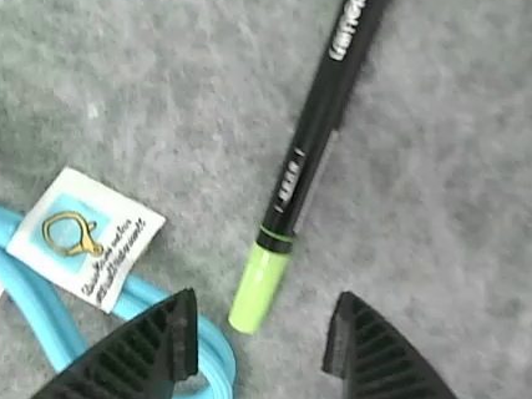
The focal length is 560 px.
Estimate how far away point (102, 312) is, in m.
0.164
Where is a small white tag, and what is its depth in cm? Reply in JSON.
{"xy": [85, 233], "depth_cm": 14.9}
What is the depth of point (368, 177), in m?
0.154
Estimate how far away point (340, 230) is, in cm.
15.8
